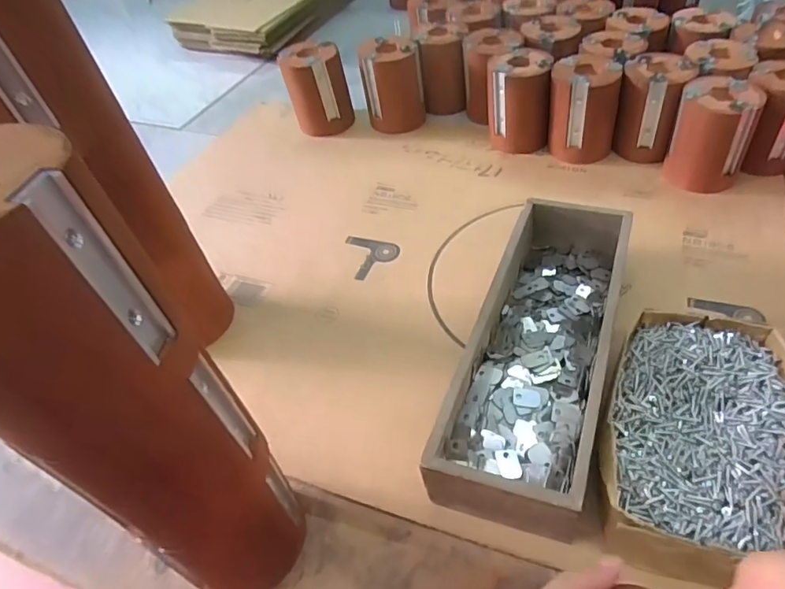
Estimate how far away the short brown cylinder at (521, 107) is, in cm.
64.2
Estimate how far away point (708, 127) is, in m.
0.523
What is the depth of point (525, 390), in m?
0.376
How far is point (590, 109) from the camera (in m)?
0.575
